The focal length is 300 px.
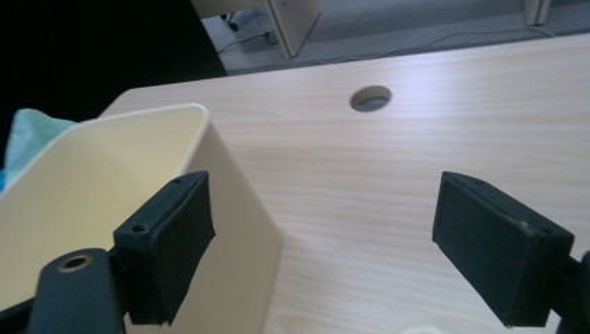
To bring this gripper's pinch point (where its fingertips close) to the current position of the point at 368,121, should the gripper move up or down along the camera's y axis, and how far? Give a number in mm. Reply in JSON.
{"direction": "up", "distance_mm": 58}

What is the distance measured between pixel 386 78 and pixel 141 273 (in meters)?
0.375

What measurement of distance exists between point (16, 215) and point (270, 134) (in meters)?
0.252

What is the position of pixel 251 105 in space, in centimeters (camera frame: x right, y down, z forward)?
(-6.4, -9.1, 44.7)

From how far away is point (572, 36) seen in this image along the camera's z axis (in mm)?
322

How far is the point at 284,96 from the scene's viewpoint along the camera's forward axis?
0.432 m

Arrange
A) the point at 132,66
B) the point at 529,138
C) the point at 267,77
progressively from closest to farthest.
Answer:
the point at 529,138
the point at 267,77
the point at 132,66

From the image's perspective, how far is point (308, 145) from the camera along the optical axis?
35.1cm

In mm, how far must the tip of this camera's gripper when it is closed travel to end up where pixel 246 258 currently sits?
132

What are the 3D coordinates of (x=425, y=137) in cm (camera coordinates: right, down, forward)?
(13.1, -3.0, 30.2)

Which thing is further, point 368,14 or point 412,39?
point 368,14

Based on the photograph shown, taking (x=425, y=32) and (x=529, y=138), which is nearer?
(x=529, y=138)

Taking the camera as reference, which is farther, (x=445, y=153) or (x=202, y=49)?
(x=202, y=49)

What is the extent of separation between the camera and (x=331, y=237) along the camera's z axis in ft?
0.871

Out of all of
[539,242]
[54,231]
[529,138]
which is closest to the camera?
[539,242]

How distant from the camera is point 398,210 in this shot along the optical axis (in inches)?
10.25

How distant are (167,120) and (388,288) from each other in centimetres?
20.3

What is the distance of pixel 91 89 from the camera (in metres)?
1.302

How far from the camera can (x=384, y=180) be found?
28.5 cm

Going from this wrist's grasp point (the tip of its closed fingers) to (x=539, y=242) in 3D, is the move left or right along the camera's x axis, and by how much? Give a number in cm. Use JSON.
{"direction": "right", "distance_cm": 4.1}

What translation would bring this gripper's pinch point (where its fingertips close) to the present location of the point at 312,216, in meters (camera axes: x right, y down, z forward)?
(0.008, 0.040, 0.174)

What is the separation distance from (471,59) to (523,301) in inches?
14.27

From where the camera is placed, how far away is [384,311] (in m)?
0.215

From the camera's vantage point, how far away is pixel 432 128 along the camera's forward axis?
30.6cm

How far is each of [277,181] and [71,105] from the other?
4.295ft

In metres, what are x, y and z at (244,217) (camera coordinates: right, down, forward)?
(-0.037, 0.037, 0.220)

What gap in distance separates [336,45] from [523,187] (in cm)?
167.9
